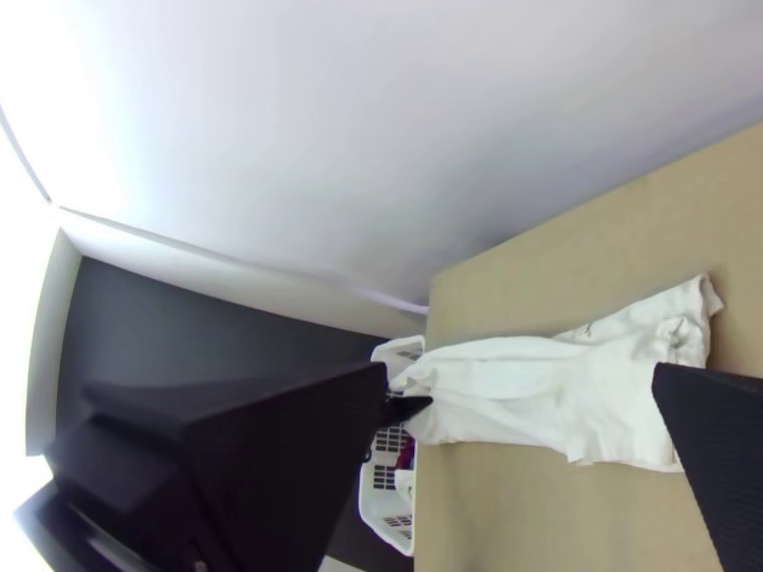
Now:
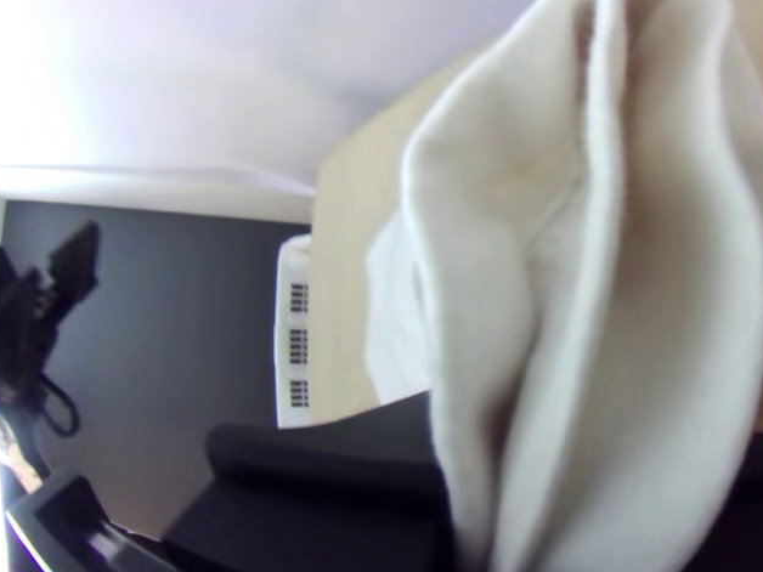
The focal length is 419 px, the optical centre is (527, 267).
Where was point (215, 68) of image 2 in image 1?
[366, 191]
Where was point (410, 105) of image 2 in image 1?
[531, 237]
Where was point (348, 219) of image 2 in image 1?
[472, 316]
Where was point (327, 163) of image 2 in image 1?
[440, 277]
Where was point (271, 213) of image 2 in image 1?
[345, 321]
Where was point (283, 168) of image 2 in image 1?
[380, 280]
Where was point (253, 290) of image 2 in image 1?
hidden
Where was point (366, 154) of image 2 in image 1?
[489, 270]
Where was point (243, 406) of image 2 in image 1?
hidden
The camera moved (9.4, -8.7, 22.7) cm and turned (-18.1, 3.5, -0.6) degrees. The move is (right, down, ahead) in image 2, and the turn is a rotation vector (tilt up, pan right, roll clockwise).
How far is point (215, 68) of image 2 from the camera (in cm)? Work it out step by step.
Same point in image 1: (366, 191)
Lens distortion: too large to triangulate
Depth ≈ 41.6 cm
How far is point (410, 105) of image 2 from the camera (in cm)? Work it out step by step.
Same point in image 1: (531, 237)
Lens distortion: too large to triangulate
Depth ≈ 41.4 cm
